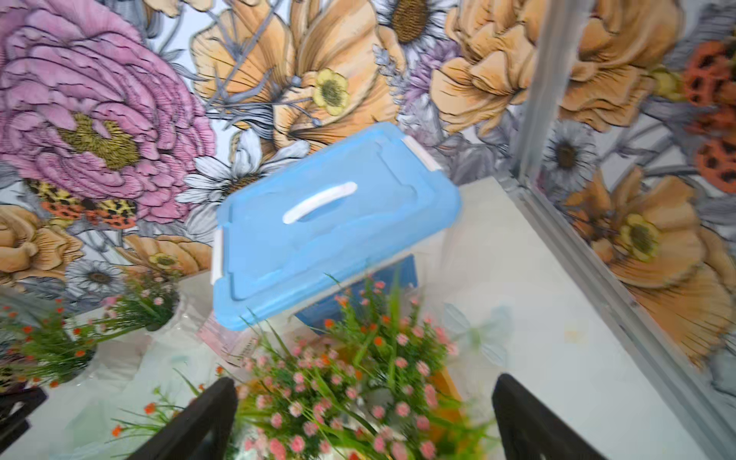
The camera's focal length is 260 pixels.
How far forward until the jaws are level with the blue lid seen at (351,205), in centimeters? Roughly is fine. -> around 26 cm
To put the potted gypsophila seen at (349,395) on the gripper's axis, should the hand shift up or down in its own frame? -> down
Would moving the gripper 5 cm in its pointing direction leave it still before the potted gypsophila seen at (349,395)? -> yep
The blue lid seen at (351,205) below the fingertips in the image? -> nope
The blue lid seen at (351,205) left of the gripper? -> yep
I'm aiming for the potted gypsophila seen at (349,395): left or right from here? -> left
